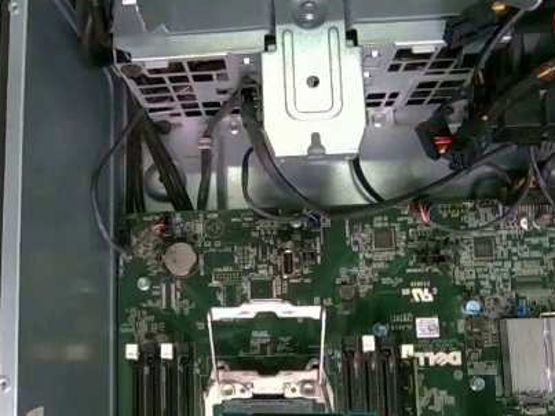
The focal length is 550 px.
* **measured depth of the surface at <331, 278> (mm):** 329
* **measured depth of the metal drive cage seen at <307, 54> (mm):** 266
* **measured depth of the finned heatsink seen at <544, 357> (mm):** 311
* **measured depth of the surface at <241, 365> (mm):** 319
